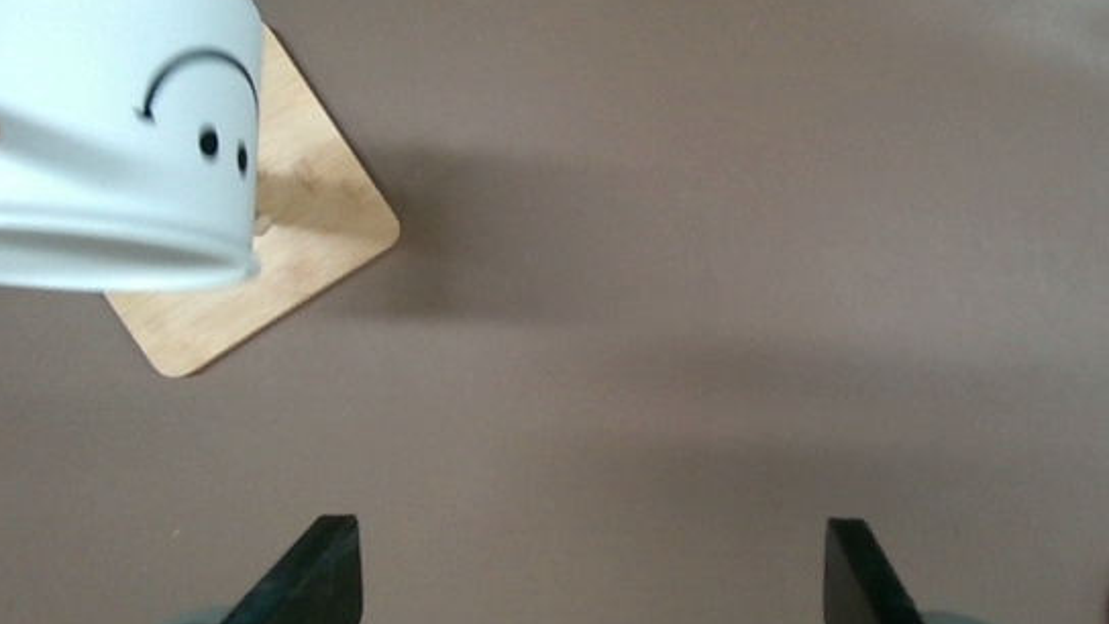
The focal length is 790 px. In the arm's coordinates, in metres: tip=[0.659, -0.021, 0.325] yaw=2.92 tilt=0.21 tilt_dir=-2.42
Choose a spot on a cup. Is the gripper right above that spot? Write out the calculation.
Cup: at (121, 39)
Going straight down, the gripper lands at: (562, 406)
Gap right in the picture: about -0.116 m
Gap up in the picture: about 0.125 m
Picture right, in the arm's axes = (cos(yaw), sin(yaw)) = (cos(2.92), sin(2.92)) = (-0.976, 0.220)
Picture up, in the arm's axes = (-sin(yaw), cos(yaw)) = (-0.220, -0.976)
Move = gap right * picture right + gap up * picture up = -0.116 * (-0.976, 0.220) + 0.125 * (-0.220, -0.976) = (0.086, -0.148) m
Target = tip + move = (0.659, -0.021) + (0.086, -0.148) = (0.745, -0.169) m
Distance to move = sqrt(0.086^2 + (-0.148)^2) = 0.171 m
Lined up (within 0.02 m)? 0.171 >= 0.02, so no
